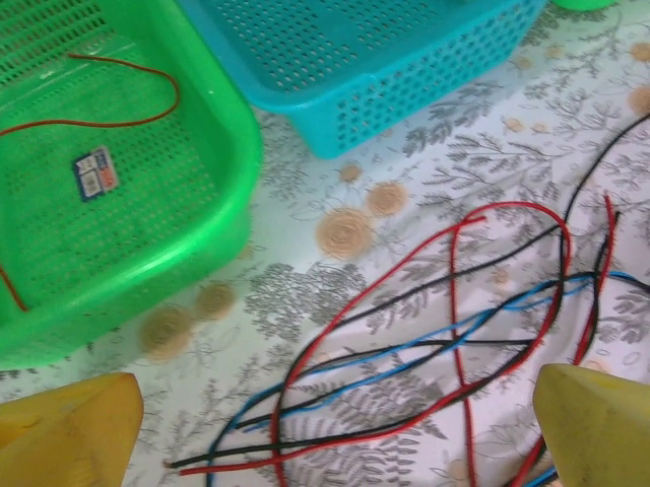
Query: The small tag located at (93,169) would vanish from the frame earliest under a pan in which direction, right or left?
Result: right
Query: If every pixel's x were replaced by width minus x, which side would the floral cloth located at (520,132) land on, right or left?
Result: left
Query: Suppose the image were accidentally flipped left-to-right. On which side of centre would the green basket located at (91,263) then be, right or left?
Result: right
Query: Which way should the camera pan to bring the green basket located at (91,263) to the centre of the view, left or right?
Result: left
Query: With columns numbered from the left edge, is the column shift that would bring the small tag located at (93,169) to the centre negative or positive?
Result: positive
